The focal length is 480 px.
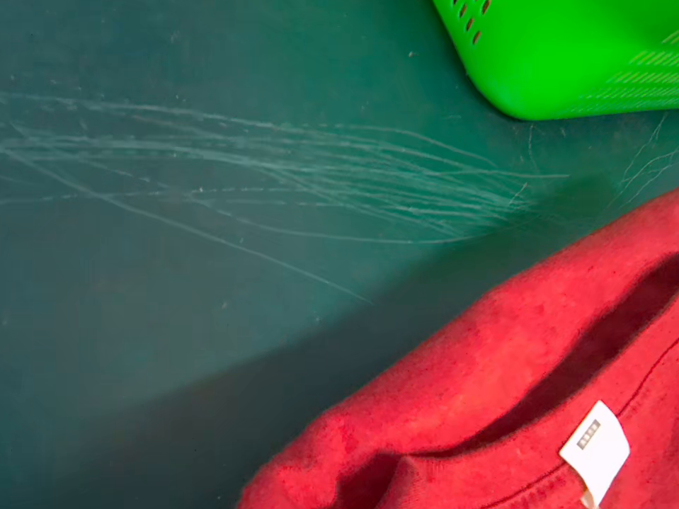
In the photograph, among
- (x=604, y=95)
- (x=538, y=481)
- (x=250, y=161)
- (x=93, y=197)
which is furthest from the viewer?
(x=604, y=95)

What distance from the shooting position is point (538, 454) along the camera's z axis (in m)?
0.125

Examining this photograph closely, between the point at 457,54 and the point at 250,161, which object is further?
the point at 457,54

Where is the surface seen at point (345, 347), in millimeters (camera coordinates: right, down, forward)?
(2, 31, 160)

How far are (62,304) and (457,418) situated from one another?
0.368 feet

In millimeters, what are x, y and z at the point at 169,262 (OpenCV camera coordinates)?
(-53, 4, 150)

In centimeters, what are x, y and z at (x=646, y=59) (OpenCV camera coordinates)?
(12.7, -7.3, 21.2)

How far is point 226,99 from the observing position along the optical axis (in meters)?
0.186

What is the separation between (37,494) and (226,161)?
0.366ft

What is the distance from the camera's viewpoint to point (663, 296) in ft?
0.570

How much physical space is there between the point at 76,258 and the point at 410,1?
0.659 feet

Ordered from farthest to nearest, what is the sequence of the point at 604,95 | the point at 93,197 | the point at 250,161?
the point at 604,95 → the point at 250,161 → the point at 93,197

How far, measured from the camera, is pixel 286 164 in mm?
184

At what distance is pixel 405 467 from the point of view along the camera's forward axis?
4.19 inches

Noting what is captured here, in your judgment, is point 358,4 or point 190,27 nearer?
point 190,27

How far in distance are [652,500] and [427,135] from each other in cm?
15.9

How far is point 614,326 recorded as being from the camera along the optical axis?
0.160 metres

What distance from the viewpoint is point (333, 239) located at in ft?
0.584

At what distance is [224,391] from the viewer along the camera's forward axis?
5.45 inches

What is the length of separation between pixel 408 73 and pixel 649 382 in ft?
0.522

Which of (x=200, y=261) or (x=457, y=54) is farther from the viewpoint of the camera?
(x=457, y=54)

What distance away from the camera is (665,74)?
0.241 m
